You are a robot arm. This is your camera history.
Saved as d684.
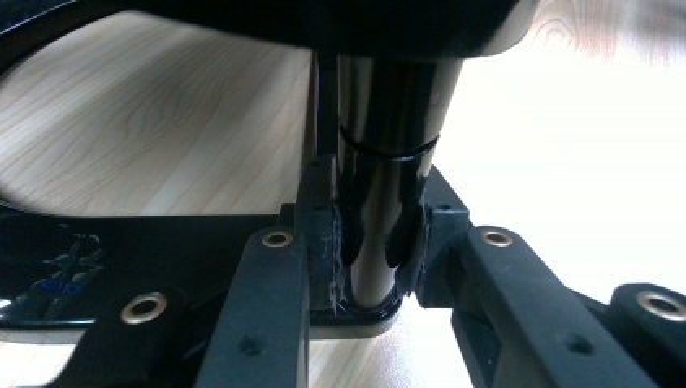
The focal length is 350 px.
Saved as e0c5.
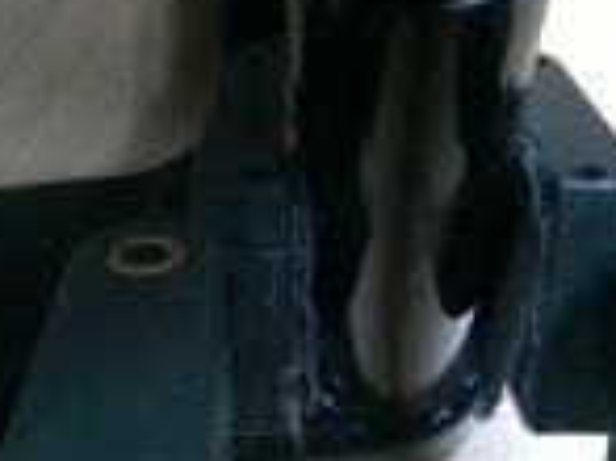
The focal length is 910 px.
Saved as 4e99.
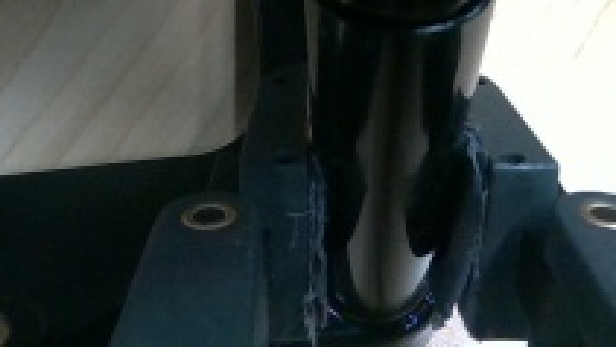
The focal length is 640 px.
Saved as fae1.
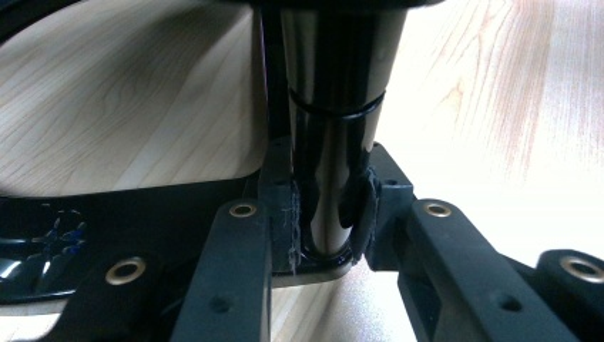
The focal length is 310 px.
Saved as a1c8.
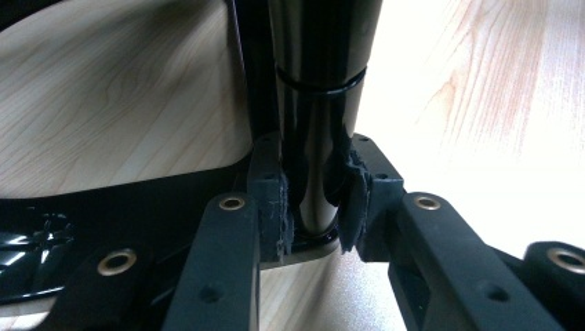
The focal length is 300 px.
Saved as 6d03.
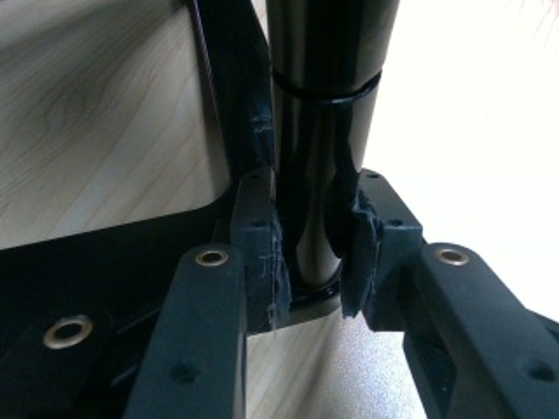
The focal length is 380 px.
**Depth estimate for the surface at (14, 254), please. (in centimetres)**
around 11.4 centimeters

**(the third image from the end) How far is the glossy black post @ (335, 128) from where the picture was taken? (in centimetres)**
around 6.3 centimeters

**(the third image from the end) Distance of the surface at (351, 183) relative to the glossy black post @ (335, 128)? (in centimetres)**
around 1.9 centimeters

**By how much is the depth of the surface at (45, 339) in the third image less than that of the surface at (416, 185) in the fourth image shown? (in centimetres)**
6.6 centimeters

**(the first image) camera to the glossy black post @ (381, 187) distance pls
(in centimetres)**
around 7.2 centimeters

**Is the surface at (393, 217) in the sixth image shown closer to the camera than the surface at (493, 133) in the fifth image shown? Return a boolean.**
true

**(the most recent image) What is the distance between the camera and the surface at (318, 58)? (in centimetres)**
around 5.4 centimeters

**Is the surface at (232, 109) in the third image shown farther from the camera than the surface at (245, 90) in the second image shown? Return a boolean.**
true

